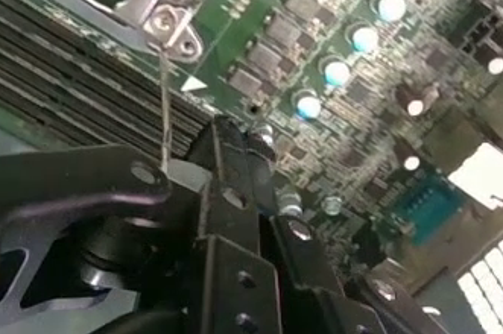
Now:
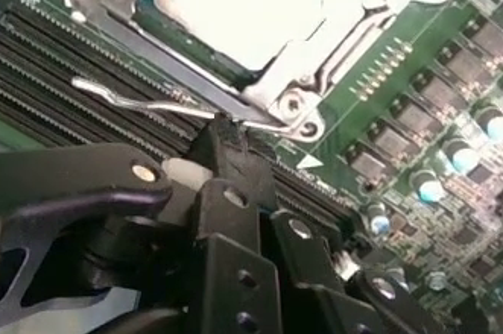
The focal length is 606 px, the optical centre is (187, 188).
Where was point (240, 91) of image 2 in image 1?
[113, 9]
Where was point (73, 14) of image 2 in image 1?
out of view
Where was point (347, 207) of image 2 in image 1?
hidden
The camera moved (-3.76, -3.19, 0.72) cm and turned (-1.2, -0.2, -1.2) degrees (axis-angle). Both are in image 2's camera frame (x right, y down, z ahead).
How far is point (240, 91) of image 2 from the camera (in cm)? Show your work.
Same point in image 1: (113, 9)
Lens distortion: small
Corrected for the turn = (113, 9) rotated by (1.2, 0.2, 1.2) degrees = (119, -6)
Disparity in x = 119 - 240 = -121 px
Pixels from centre = 119 - 187 = -68 px
Depth = (focal length * move right - pixels from centre * move ahead) / disparity = (606 * (-3.76) - (-68) * 0.72) / (-121) = (-2278.56 - (-48.96)) / (-121) = -2229.6 / (-121) = 18.4 cm
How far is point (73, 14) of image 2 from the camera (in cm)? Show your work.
Same point in image 1: out of view, so can't triangulate
Estimated depth ~ 17.3 cm
